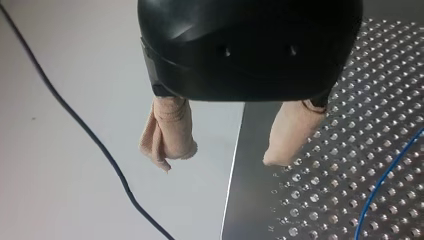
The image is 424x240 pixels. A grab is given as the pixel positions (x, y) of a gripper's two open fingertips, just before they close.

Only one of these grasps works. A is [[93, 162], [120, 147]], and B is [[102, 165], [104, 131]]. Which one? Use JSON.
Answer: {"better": "A", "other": "finger_hits_object"}

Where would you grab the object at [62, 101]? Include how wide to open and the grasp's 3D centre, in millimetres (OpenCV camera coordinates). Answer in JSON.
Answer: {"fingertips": [[88, 161], [117, 135]], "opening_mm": 37, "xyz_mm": [-109, 18, 296]}

